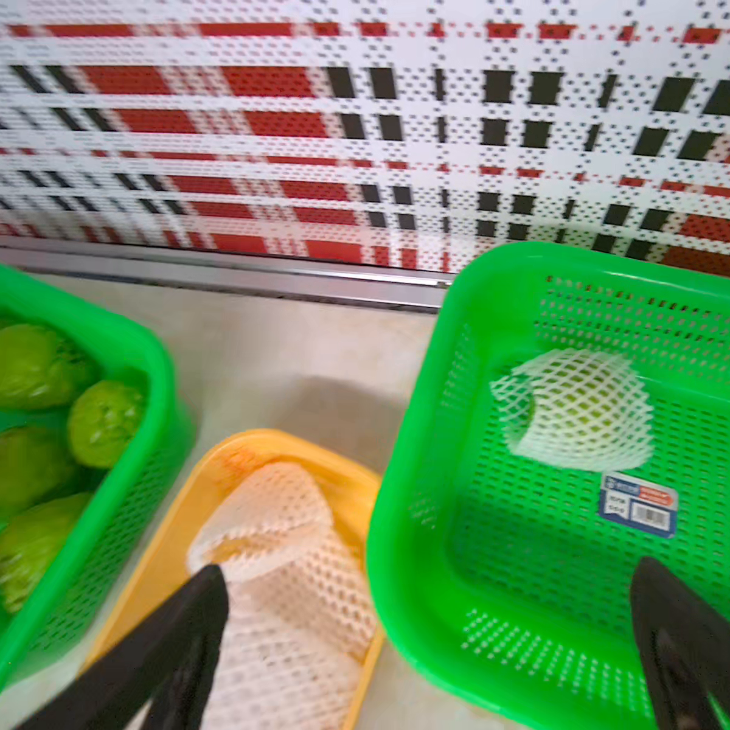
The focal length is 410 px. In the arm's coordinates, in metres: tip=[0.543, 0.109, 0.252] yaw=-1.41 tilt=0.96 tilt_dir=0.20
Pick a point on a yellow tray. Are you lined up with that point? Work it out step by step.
Yellow tray: pixel (349, 485)
Going straight down, the gripper lands at: (438, 596)
Gap right in the picture: about -0.063 m
Gap up in the picture: about 0.064 m
Picture right, in the arm's axes = (cos(yaw), sin(yaw)) = (cos(-1.41), sin(-1.41)) = (0.160, -0.987)
Picture up, in the arm's axes = (-sin(yaw), cos(yaw)) = (0.987, 0.160)
Move = gap right * picture right + gap up * picture up = -0.063 * (0.160, -0.987) + 0.064 * (0.987, 0.160) = (0.053, 0.072) m
Target = tip + move = (0.543, 0.109) + (0.053, 0.072) = (0.596, 0.181) m
Distance to move = sqrt(0.053^2 + 0.072^2) = 0.089 m
Lined up (within 0.02 m)? 0.089 >= 0.02, so no
